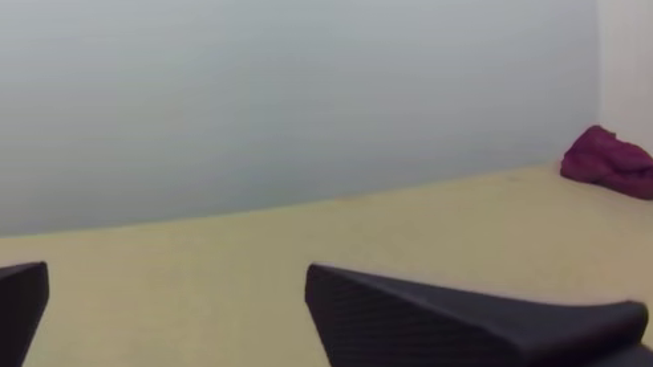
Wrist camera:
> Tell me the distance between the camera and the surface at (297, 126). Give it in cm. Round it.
74 centimeters
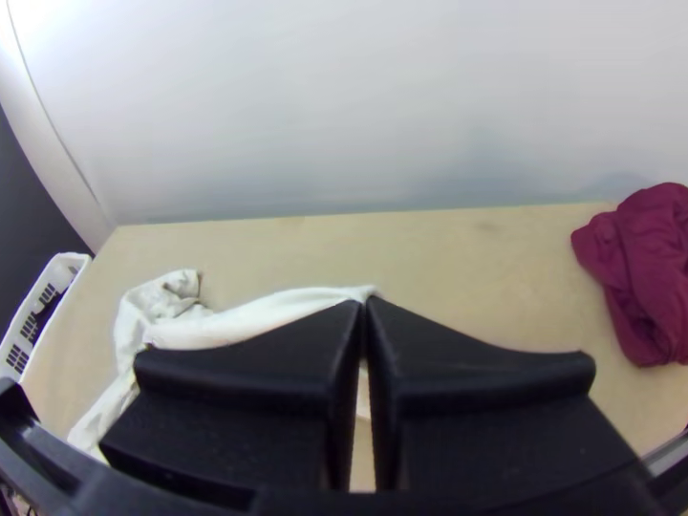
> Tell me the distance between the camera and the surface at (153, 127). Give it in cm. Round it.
63 centimeters
